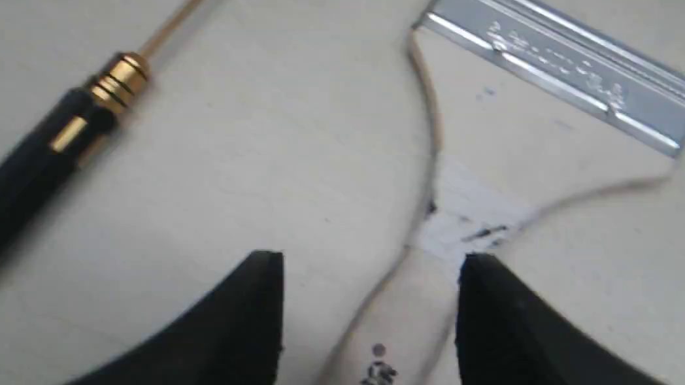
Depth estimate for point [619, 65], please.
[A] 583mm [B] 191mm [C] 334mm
B

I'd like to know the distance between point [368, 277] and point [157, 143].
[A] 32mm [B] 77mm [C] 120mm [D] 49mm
B

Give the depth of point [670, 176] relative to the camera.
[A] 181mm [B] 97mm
A

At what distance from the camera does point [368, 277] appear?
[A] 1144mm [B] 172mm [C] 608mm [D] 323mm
B

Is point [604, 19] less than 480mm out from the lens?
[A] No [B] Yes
B

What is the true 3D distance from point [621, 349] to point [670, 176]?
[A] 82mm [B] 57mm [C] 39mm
B

